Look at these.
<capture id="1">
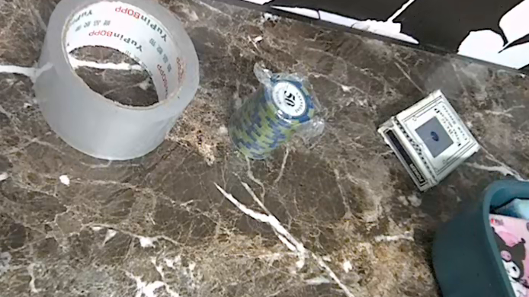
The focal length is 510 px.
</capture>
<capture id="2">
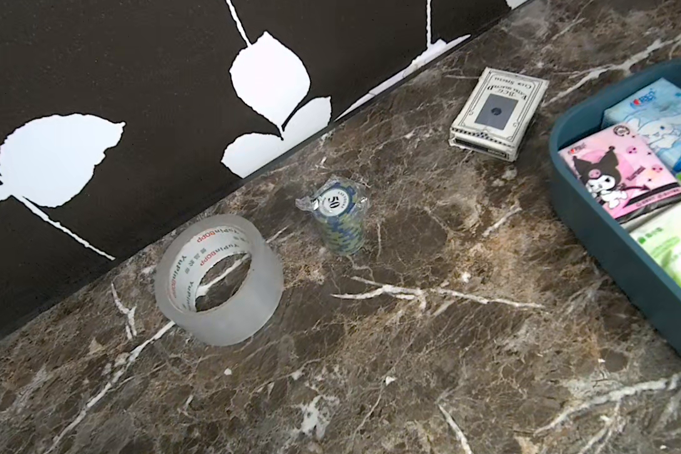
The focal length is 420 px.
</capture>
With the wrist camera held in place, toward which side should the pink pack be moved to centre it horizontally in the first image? left
